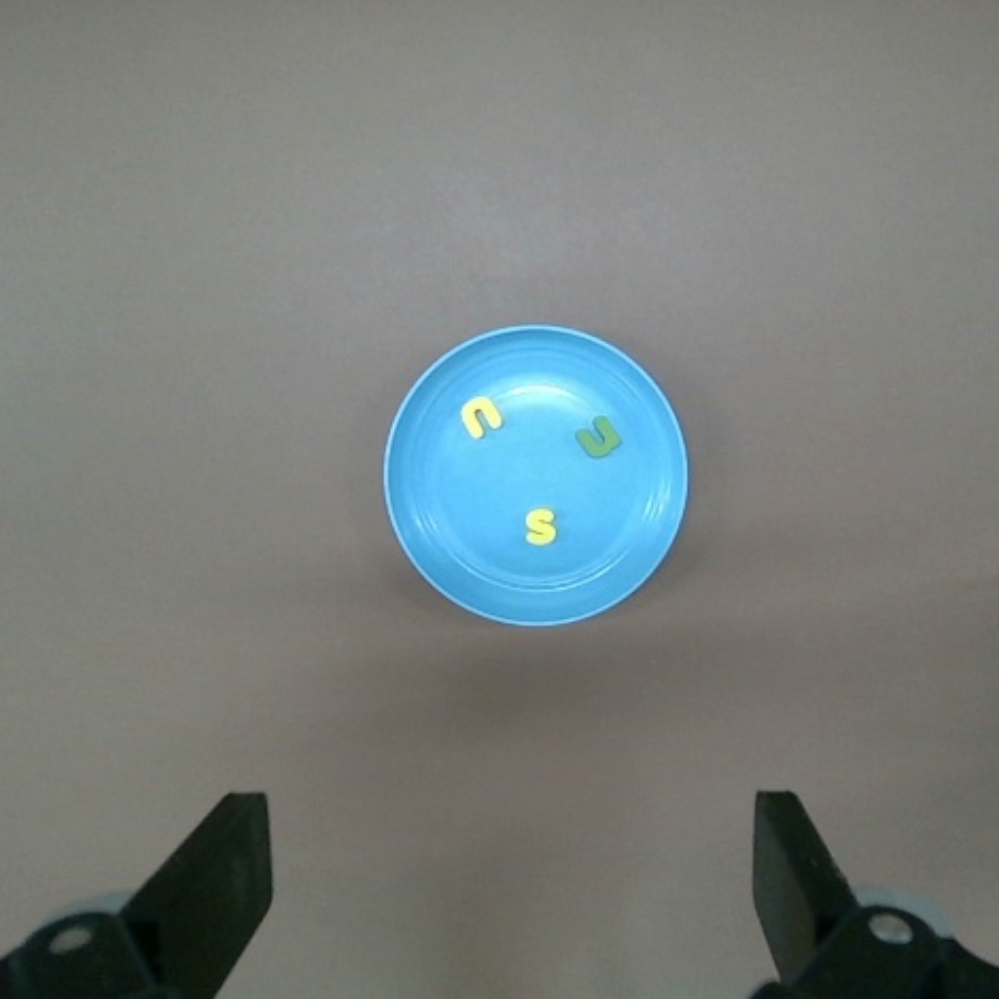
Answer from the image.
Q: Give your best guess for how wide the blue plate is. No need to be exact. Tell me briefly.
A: That'd be about 20 cm.
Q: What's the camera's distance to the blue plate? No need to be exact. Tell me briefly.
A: I'd say 55 cm.
